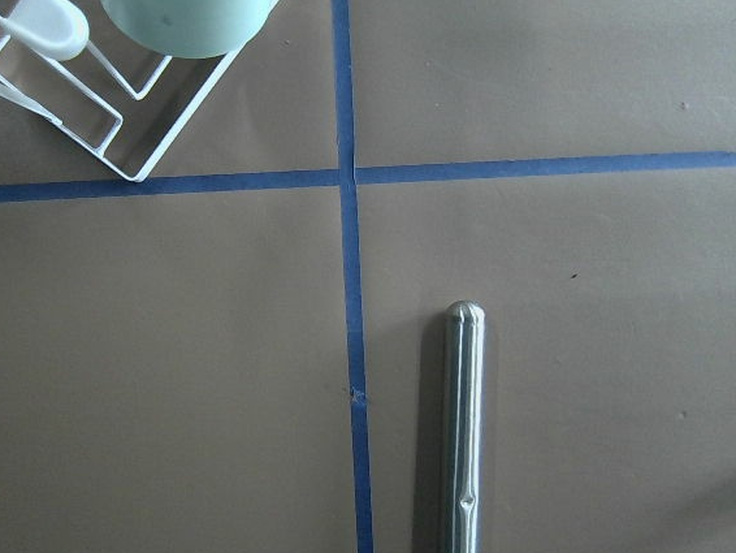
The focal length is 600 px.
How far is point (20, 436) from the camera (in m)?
0.36
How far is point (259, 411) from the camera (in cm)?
36.7
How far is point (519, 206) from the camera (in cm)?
36.3
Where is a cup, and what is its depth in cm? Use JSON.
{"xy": [180, 16], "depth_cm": 24.0}
